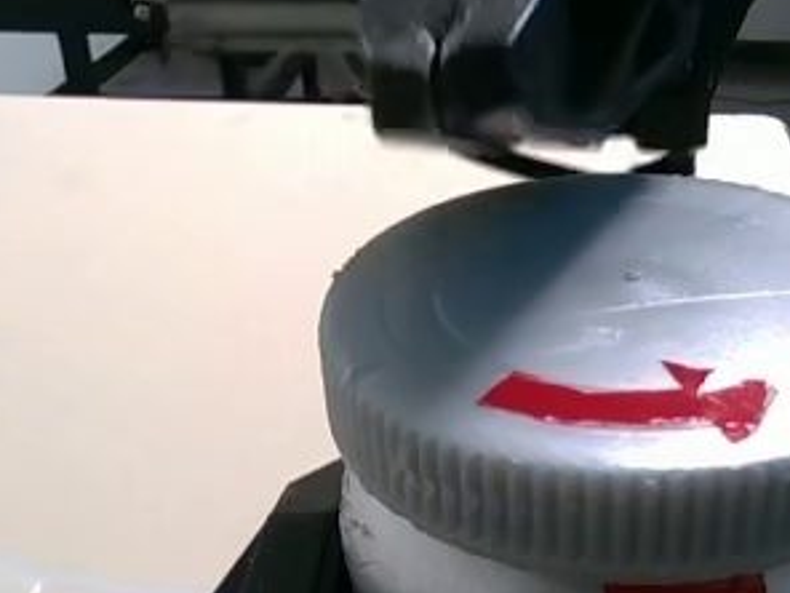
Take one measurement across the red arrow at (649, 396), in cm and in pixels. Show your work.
Real size: about 2.2 cm
Opposite edges: (502, 380), (767, 409)
Size in the image = sqrt((767 - 502)^2 + (409 - 380)^2) = 267 px
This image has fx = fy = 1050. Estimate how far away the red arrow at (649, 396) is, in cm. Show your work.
Distance from the camera = focal length * real size / size in the image = 1050 * 2.2 / 267 = 8.7 cm
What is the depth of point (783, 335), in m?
0.096
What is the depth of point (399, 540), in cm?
9.5
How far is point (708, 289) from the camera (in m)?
0.103
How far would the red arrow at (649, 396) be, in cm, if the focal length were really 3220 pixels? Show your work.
Distance from the camera = focal length * real size / size in the image = 3220 * 2.2 / 267 = 26.5 cm
